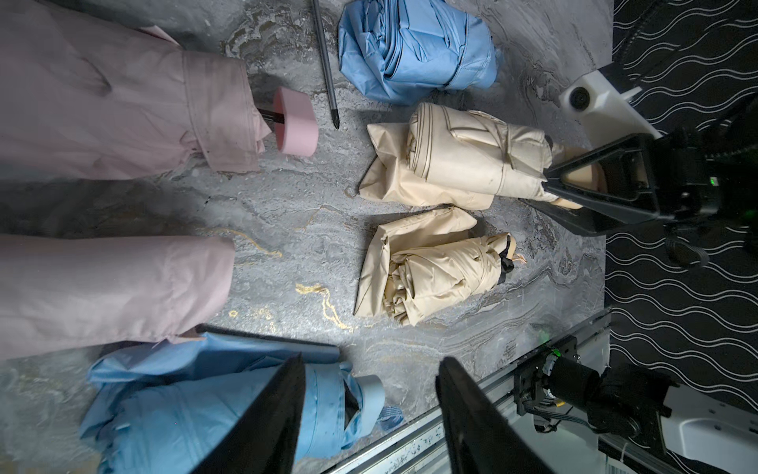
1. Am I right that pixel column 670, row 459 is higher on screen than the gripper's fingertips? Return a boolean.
False.
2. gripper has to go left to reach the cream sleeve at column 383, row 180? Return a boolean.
False
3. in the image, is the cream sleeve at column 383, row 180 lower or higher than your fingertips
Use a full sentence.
In the image, the cream sleeve at column 383, row 180 appears higher than the fingertips.
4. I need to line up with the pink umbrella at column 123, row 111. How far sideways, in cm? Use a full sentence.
The lateral shift required before the jaws line up with the pink umbrella at column 123, row 111 is 11.8 cm left.
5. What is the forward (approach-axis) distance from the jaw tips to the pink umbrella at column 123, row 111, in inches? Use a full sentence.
The pink umbrella at column 123, row 111 lies ahead of the gripper tips, along the gripper axis, by 2.8 in.
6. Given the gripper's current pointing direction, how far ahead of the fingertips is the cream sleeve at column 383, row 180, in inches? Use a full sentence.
The forward distance from the fingertips along the approach axis to the cream sleeve at column 383, row 180 is 7.0 in.
